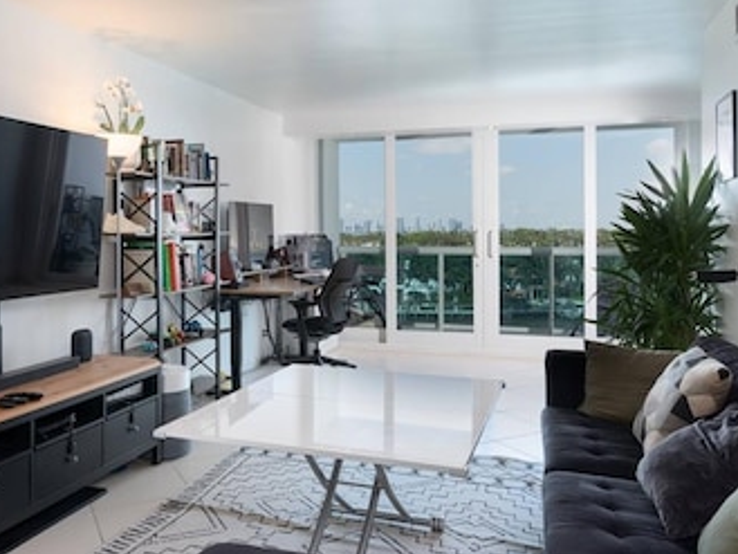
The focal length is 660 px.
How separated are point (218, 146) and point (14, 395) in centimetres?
313

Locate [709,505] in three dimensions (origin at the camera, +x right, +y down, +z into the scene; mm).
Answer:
(899, 605, 1840)

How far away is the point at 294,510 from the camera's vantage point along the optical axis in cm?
301

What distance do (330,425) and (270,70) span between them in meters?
3.27

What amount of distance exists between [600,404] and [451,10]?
7.18 ft

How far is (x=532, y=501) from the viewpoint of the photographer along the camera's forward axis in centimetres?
316

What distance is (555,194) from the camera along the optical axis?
21.0 ft

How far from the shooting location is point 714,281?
337 cm

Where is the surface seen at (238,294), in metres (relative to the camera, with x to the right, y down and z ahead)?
(-0.98, 0.13, 4.89)

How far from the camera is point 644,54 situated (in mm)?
4772

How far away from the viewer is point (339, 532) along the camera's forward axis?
2.79m

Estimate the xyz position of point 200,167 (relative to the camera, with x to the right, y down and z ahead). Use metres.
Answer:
(-1.16, -0.76, 4.45)

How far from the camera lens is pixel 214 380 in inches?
188

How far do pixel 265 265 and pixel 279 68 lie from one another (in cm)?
197

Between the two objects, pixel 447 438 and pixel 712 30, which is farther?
pixel 712 30

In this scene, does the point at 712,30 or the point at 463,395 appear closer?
the point at 463,395

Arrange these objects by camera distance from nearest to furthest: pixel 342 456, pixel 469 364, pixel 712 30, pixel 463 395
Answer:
pixel 342 456, pixel 463 395, pixel 712 30, pixel 469 364

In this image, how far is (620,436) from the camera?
2743mm

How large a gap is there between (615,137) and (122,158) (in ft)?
14.8

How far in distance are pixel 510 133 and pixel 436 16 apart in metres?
2.88

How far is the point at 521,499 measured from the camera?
10.4 ft

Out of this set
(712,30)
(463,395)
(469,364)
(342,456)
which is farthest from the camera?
(469,364)

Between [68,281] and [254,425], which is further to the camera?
[68,281]
